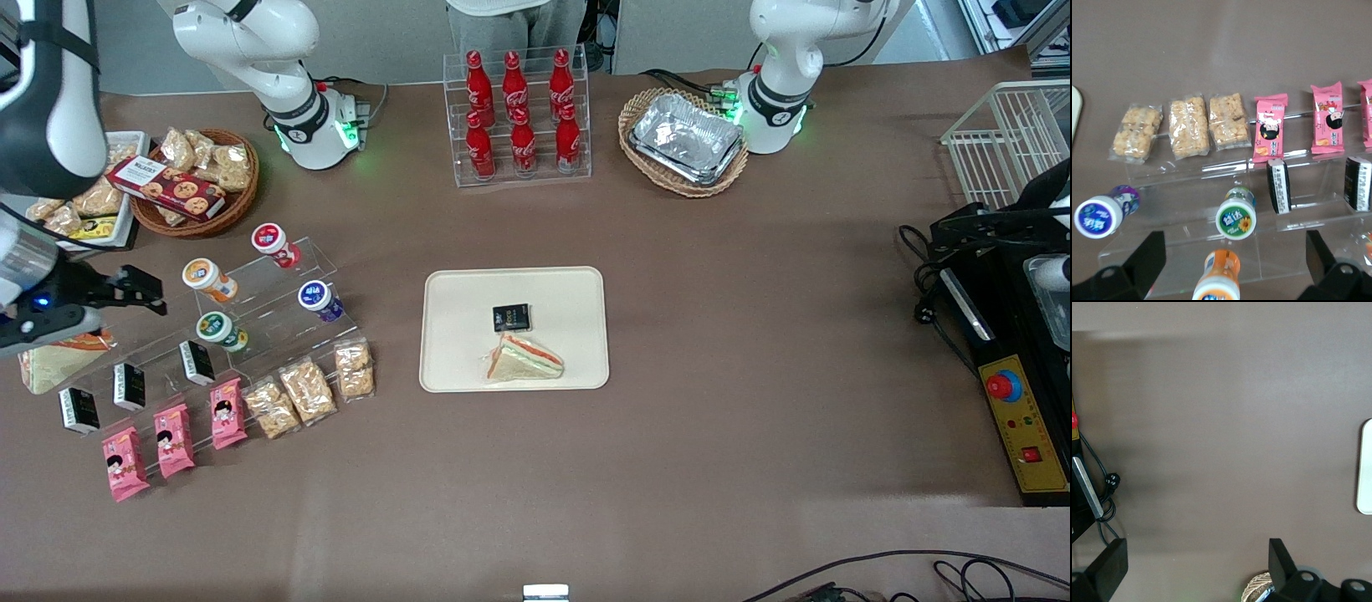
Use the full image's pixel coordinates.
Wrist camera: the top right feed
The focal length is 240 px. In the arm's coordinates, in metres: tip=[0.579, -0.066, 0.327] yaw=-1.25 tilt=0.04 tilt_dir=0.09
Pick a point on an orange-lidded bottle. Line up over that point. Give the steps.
Orange-lidded bottle: pixel (1217, 282)
Going straight down, the gripper lands at: (1247, 162)
Offset right in the picture ≈ -0.032 m
Offset up in the picture ≈ -0.107 m
Picture right, in the arm's axes = (cos(yaw), sin(yaw)) = (cos(-1.25), sin(-1.25)) = (0.315, -0.949)
Picture up, in the arm's axes = (-sin(yaw), cos(yaw)) = (0.949, 0.315)
Move = offset right × picture right + offset up × picture up = -0.032 × (0.315, -0.949) + (-0.107) × (0.949, 0.315) = (-0.112, -0.003) m
Target = tip + move = (0.579, -0.066) + (-0.112, -0.003) = (0.467, -0.069) m
Length of the move = √((-0.112)² + (-0.003)²) = 0.112 m
Lined up before the move (within 0.02 m)? 0.112 ≥ 0.02, so no
